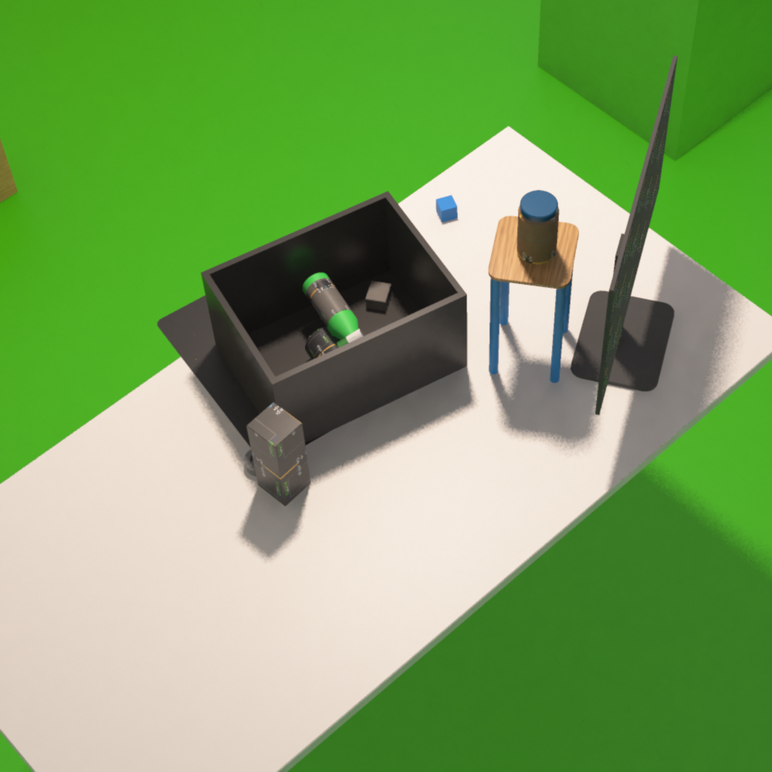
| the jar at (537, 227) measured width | 0.07 metres |
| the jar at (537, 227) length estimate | 0.14 metres |
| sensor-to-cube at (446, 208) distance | 3.33 metres |
